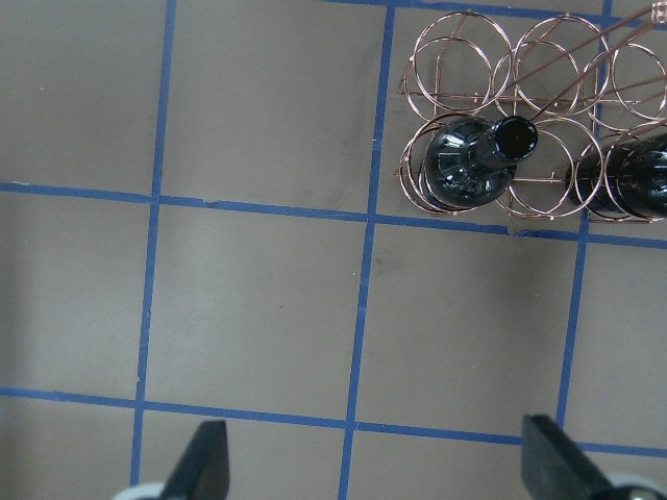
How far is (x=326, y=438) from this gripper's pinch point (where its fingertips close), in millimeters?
429

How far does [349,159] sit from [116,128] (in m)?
0.27

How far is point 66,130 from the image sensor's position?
0.54 metres

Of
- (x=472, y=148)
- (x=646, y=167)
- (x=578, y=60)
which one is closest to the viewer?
(x=472, y=148)

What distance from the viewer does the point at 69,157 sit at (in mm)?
543

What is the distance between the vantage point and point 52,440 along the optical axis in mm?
563

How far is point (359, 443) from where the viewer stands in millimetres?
556

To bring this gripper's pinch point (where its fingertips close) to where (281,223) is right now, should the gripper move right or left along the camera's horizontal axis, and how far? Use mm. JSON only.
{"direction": "left", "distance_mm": 76}

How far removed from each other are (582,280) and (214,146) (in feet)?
1.44

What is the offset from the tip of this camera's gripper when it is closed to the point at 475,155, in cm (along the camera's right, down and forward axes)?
(8.5, -12.4, 18.0)

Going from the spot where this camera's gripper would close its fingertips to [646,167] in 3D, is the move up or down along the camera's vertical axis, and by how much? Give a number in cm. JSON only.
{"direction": "up", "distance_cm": 12.4}

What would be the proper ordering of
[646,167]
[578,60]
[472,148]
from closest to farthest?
1. [472,148]
2. [646,167]
3. [578,60]

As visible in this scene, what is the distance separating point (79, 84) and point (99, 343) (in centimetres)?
29.4

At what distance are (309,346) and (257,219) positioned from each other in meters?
0.16

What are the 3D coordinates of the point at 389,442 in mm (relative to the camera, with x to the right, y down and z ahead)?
(57, 225, 555)

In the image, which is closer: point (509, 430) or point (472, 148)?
point (472, 148)

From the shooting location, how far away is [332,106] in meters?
0.54

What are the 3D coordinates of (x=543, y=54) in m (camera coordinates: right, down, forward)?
(0.224, -0.212, 0.529)

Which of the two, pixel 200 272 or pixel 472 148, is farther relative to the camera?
pixel 200 272

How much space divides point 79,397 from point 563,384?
1.830ft

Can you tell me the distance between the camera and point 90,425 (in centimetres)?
56.1

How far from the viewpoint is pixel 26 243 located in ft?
1.80

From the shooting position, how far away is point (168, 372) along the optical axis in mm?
555

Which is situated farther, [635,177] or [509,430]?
[509,430]

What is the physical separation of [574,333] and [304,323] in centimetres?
30.6

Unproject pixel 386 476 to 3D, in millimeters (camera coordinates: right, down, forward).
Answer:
(54, 266, 557)

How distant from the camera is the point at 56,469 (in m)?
0.56
